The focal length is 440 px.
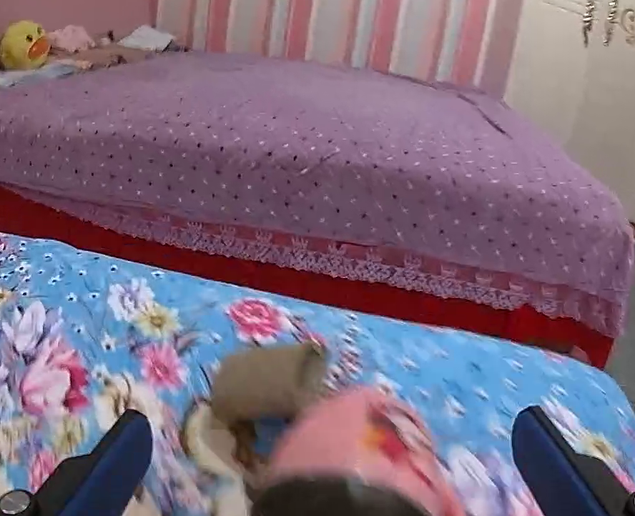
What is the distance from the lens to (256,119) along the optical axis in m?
0.900

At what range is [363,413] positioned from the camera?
170 mm

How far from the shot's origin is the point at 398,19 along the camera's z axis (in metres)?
2.346

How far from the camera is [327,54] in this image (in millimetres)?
2520

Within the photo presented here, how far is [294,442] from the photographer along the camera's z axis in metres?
0.165

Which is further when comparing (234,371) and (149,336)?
(149,336)

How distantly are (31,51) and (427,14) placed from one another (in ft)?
6.965

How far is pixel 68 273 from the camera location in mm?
311

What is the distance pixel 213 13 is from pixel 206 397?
2.851 meters

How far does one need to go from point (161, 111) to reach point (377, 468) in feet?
3.122

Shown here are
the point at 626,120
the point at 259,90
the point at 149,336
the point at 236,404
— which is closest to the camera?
the point at 236,404

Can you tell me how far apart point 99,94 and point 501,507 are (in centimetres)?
124.9

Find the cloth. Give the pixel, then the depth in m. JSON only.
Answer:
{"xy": [57, 313], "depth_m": 0.274}

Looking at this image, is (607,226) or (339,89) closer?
(607,226)

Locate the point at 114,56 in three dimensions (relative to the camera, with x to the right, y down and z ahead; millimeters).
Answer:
(-979, -978, 1805)

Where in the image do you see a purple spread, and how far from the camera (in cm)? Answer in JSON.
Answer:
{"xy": [256, 140], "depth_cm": 83.7}

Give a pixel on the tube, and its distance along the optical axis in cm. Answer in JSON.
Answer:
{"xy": [267, 376], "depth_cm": 21.3}

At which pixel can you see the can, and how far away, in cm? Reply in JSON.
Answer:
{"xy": [363, 484], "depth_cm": 13.7}

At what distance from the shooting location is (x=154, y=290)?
0.991 ft

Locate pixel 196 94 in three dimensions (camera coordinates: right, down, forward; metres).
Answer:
(-0.326, -0.441, 1.101)

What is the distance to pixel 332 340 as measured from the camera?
28.5 centimetres
